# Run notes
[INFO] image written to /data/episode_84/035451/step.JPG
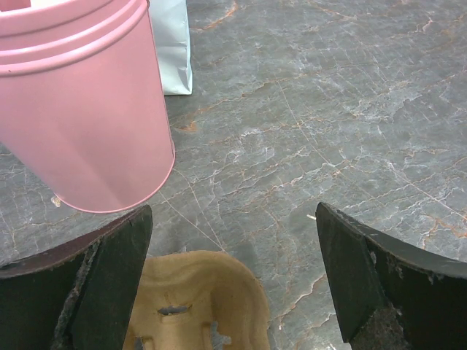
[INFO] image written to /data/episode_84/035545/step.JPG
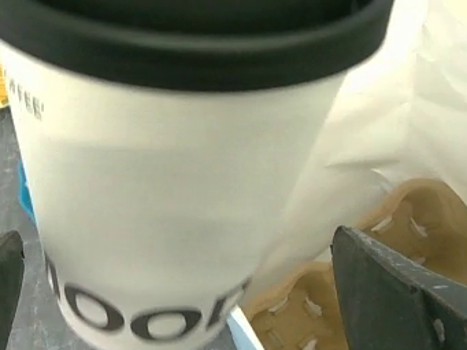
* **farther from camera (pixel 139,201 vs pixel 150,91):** pixel 139,201
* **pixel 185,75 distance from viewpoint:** 8.4 cm
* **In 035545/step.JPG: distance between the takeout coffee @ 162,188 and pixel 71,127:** 2.1 cm
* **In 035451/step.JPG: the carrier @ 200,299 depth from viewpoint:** 18.5 cm
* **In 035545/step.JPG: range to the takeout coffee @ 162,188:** 10.6 cm
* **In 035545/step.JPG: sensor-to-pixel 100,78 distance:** 8.6 cm
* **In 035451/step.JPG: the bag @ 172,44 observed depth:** 23.7 cm
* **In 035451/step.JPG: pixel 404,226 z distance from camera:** 23.8 cm
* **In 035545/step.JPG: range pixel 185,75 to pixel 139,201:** 3.4 cm
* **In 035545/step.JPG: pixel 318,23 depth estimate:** 9.6 cm
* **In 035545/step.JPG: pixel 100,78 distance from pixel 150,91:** 0.8 cm
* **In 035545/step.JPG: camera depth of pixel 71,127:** 9.7 cm
